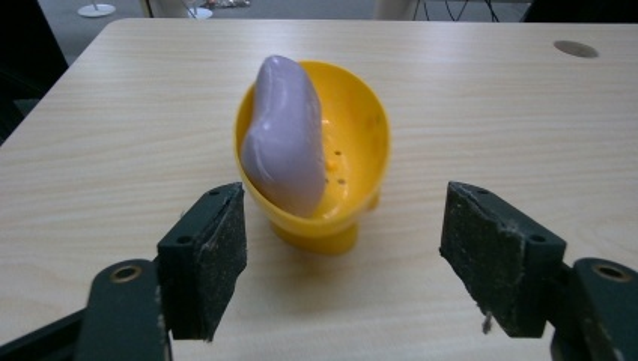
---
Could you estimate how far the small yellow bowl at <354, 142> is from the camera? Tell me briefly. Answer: That's 189 mm.
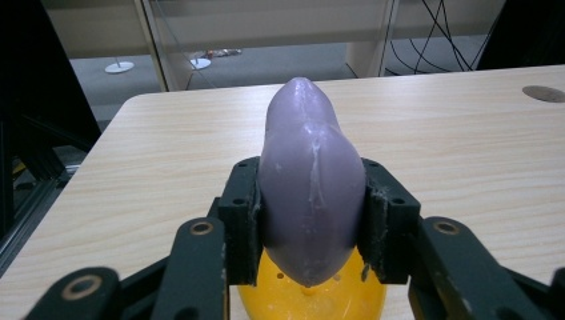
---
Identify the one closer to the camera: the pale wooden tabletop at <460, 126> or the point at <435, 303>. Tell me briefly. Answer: Should be the point at <435, 303>.
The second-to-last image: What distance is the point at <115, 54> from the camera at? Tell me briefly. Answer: I'd say 312 mm.
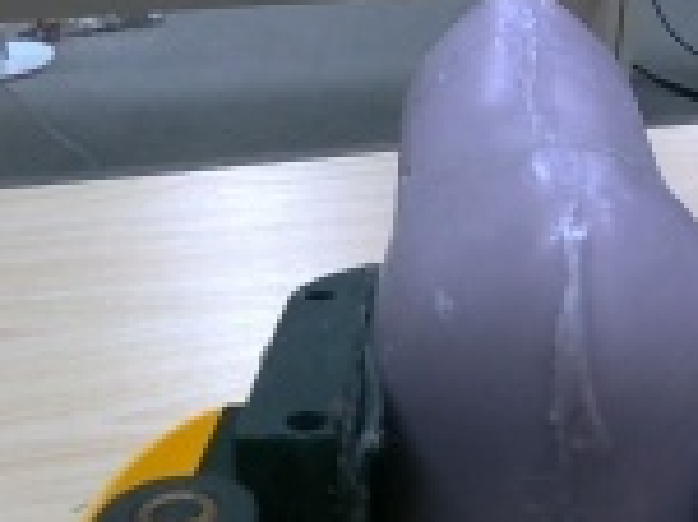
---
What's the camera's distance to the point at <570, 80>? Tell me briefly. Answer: Looks like 95 mm.
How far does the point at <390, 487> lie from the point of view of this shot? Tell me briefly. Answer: About 83 mm from the camera.
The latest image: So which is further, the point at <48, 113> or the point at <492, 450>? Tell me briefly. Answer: That would be the point at <48, 113>.
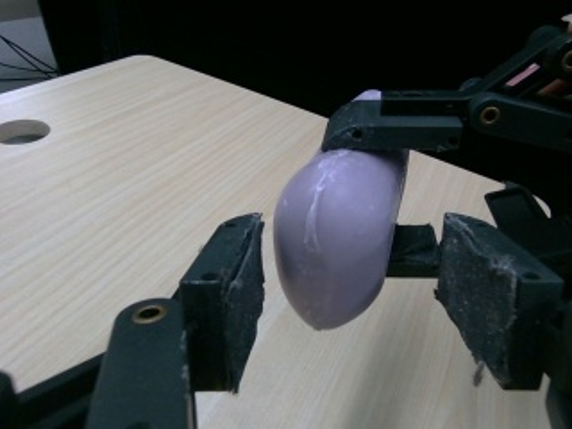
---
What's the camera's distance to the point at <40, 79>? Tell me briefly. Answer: Roughly 1719 mm from the viewpoint.
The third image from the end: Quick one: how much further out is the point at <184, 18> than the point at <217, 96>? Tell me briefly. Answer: 1191 mm behind.
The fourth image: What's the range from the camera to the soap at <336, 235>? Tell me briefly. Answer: The depth is 106 mm.
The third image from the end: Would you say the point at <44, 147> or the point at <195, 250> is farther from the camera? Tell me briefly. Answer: My answer is the point at <44, 147>.
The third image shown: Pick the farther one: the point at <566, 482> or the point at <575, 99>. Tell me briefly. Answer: The point at <575, 99>, it's more distant.
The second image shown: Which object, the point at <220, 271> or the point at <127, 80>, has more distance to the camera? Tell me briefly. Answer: the point at <127, 80>
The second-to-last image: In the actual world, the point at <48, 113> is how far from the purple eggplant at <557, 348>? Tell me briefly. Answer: Straight line: 2447 mm.
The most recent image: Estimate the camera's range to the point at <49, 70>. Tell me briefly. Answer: The depth is 1605 mm.
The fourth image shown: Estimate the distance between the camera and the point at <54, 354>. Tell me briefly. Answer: About 235 mm.
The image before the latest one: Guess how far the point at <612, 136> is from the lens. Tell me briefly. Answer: Depth: 90 mm.
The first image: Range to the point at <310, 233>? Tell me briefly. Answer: The camera is 143 mm from the point at <310, 233>.
